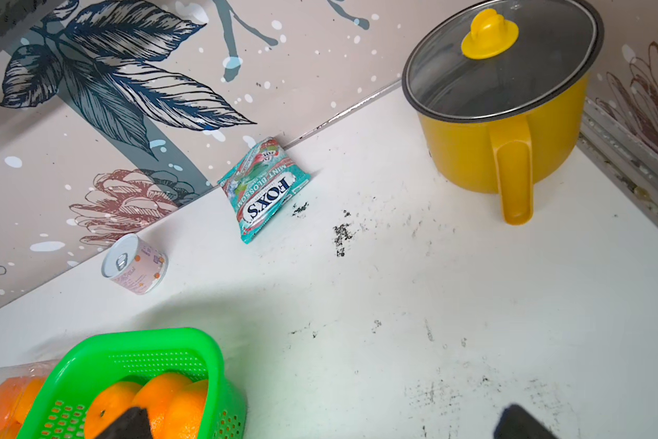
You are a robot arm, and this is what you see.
**Question:** Dragging the mouse pointer from the orange at (185, 413) to the lid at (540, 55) in this image, which way would it move, right or left?
**Answer:** right

**Question:** If you had to point to where the green tray at (132, 356) is, would you point left or right of centre?
**Answer:** left

**Question:** If a caption for this image read 'the orange at (185, 413) is on the right, the lid is on the left', would the caption contain an error?
**Answer:** yes

